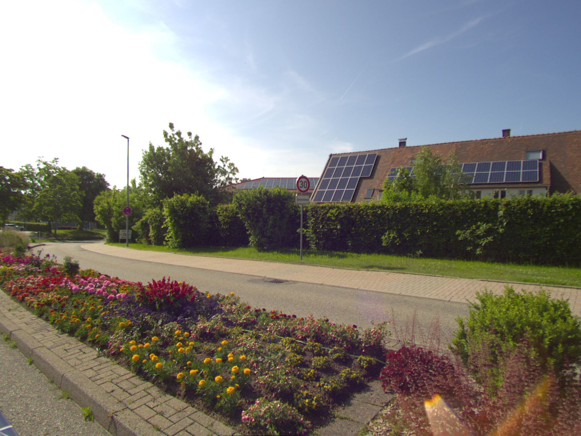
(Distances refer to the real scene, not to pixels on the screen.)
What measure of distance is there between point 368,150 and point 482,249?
26929 mm

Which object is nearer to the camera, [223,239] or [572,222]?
[572,222]

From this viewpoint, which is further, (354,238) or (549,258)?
(354,238)

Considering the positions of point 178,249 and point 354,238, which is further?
point 178,249

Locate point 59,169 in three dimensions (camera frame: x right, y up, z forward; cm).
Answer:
(-4743, 968, 7098)

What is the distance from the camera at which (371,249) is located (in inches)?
625

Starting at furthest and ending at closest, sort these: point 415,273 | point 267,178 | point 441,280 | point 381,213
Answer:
point 267,178 → point 381,213 → point 415,273 → point 441,280

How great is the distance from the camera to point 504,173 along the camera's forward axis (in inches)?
1144

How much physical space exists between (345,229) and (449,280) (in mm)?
7126

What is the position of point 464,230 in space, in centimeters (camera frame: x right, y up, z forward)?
(613, -43, 1336)

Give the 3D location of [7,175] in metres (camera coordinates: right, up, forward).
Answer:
(-34.87, 5.13, 42.05)

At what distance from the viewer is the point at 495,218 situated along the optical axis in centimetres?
1287

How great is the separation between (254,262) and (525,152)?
2709 centimetres

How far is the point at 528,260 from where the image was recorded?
41.0 ft

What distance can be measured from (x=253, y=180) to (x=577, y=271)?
54208 mm

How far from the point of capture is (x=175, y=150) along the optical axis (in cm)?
2490

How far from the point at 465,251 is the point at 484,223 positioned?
4.50 ft

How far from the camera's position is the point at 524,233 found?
12.4 metres

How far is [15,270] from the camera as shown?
900 centimetres

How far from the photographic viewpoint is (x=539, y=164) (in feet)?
95.4

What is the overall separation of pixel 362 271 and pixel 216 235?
12049mm

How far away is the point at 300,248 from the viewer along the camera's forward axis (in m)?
18.2

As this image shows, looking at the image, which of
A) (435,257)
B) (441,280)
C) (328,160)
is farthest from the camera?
(328,160)
